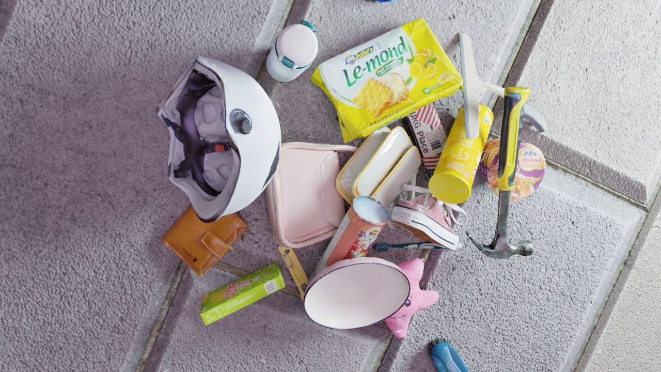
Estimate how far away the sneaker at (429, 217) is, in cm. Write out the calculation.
Opposite edges: (391, 211), (460, 246)
True span across the view ≈ 14.2 cm
Apparent span = √((460 - 391)² + (246 - 211)²) = 77 px
Focal length ≈ 470 px
Distance from the camera = focal length × true span / apparent span = 470 × 14.2 / 77 = 86.7 cm
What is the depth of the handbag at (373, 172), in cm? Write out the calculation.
Opposite edges: (347, 201), (410, 140)
True span across the view ≈ 16.7 cm
Apparent span = √((410 - 347)² + (201 - 140)²) = 88 px
Distance from the camera = focal length × true span / apparent span = 470 × 16.7 / 88 = 89.2 cm
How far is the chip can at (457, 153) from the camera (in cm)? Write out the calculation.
Opposite edges: (484, 104), (443, 202)
True span across the view ≈ 19.2 cm
Apparent span = √((484 - 443)² + (202 - 104)²) = 106 px
Distance from the camera = focal length × true span / apparent span = 470 × 19.2 / 106 = 85.1 cm
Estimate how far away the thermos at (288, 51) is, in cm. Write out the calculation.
Opposite edges: (308, 21), (278, 81)
True span across the view ≈ 10.8 cm
Apparent span = √((308 - 278)² + (81 - 21)²) = 67 px
Distance from the camera = focal length × true span / apparent span = 470 × 10.8 / 67 = 75.8 cm
